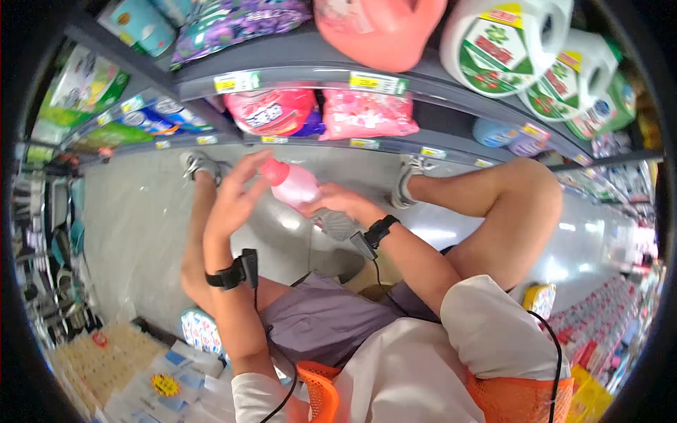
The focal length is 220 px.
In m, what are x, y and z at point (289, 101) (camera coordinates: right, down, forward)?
(-0.131, -0.276, 0.488)

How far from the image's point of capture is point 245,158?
32.0 cm

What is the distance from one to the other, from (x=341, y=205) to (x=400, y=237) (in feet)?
0.472

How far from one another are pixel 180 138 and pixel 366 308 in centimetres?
87.8

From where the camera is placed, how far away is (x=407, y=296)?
0.484 metres

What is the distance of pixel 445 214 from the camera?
0.762m

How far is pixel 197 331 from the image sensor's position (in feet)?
2.136

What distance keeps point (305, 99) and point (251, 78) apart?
9.28 inches

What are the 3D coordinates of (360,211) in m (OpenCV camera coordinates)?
(0.040, 0.002, 0.454)

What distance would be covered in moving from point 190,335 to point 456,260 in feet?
3.325

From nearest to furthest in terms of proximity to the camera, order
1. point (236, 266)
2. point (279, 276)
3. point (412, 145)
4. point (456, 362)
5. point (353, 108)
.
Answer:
point (456, 362) → point (236, 266) → point (353, 108) → point (412, 145) → point (279, 276)

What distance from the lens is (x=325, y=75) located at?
30.6 cm

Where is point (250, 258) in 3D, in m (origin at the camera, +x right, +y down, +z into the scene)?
(-0.160, 0.084, 0.350)

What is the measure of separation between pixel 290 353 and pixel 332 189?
366 mm

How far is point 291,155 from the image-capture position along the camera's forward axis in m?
0.801

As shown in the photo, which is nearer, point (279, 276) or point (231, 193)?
point (231, 193)

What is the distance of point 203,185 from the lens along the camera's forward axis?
59.1cm

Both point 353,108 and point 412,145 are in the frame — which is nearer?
point 353,108

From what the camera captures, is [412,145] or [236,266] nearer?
[236,266]

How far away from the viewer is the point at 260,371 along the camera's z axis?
30.1 centimetres

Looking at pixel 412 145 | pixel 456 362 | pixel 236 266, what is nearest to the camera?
pixel 456 362

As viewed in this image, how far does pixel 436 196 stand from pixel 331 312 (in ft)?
1.250

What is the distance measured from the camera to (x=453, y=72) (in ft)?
0.912
